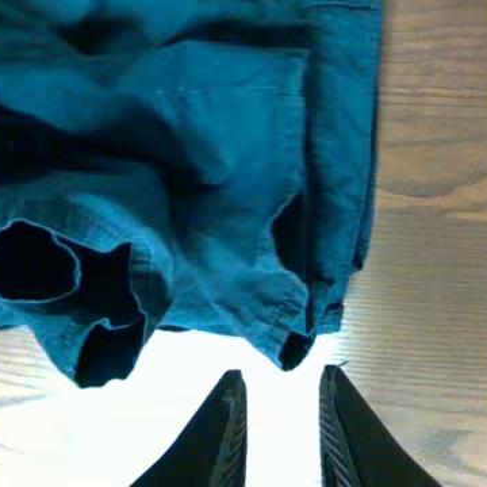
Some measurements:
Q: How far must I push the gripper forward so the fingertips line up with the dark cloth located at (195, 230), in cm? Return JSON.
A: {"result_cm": 19.9}
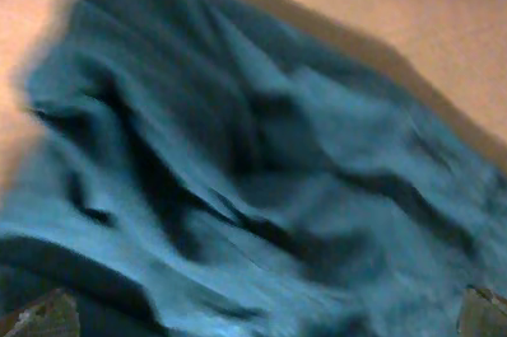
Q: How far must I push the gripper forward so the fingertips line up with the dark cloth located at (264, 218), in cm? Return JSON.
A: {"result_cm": 13.3}
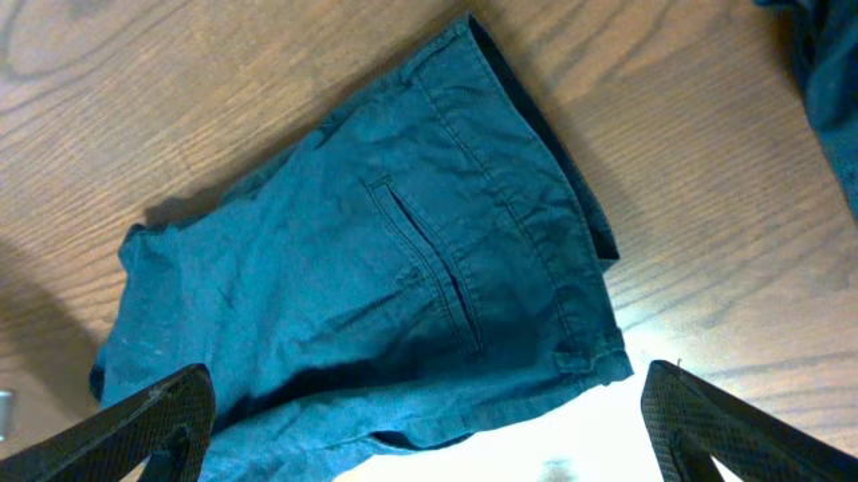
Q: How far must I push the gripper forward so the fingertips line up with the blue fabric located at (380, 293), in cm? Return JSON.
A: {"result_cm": 21.6}
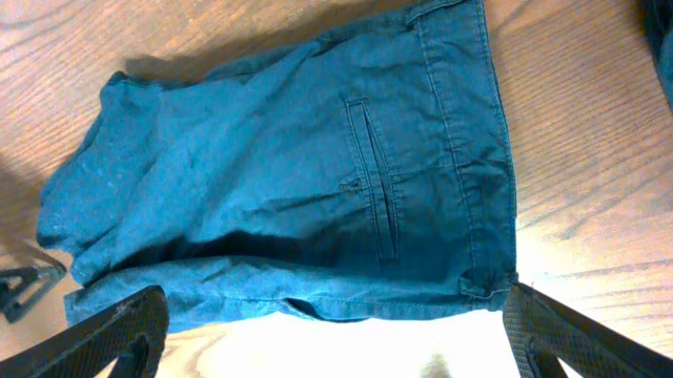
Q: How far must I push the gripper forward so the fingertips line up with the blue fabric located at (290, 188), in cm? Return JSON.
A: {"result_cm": 22.0}
